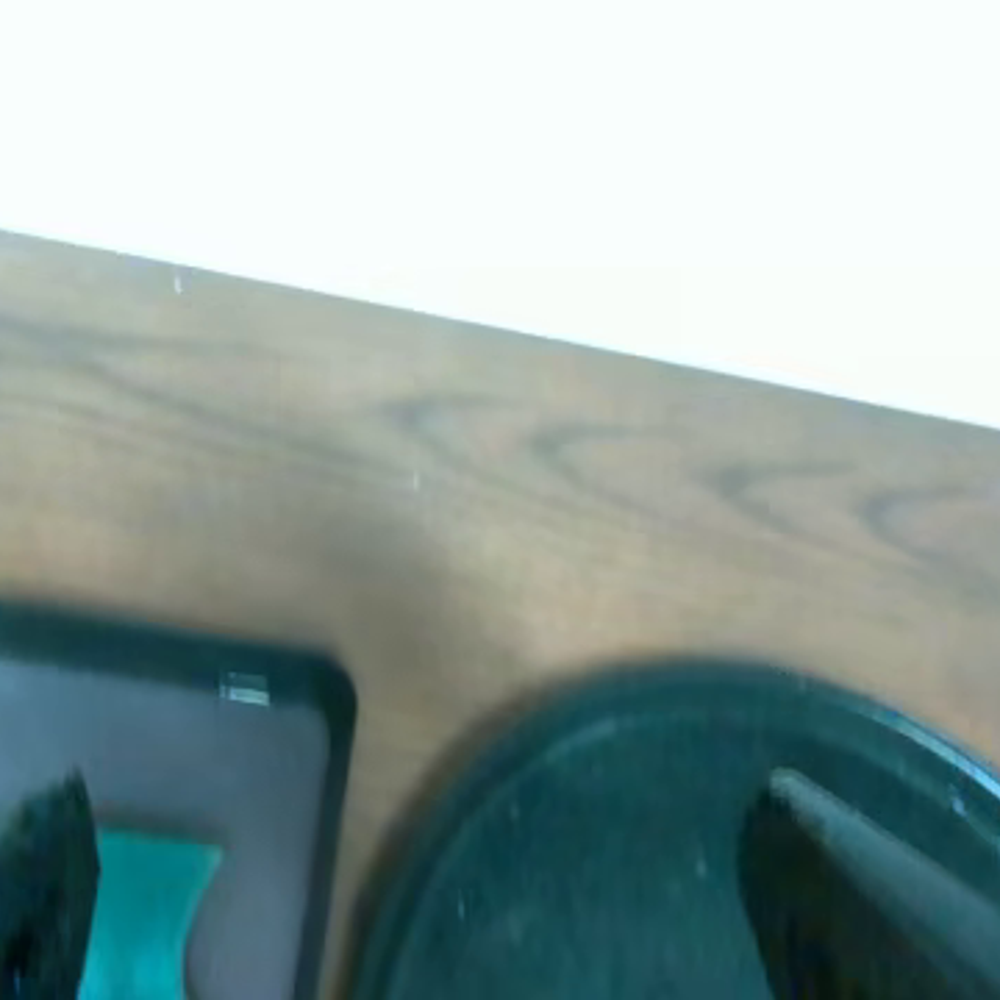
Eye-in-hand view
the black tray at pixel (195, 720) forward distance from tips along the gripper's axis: 9.6 inches
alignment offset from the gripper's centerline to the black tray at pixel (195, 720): left by 3.9 inches, down by 7.4 inches
